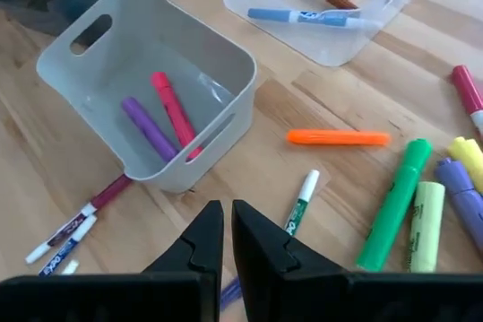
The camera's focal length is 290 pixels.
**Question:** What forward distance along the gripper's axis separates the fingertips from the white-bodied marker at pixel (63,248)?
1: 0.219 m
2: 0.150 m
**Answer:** 2: 0.150 m

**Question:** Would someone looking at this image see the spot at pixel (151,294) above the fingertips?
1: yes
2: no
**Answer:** 2: no

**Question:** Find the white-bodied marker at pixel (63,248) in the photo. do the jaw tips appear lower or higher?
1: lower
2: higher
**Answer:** 2: higher

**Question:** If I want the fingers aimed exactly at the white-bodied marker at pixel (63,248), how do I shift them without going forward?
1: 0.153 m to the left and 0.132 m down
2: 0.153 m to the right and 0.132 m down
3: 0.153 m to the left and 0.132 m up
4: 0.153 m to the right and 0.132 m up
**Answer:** 1: 0.153 m to the left and 0.132 m down

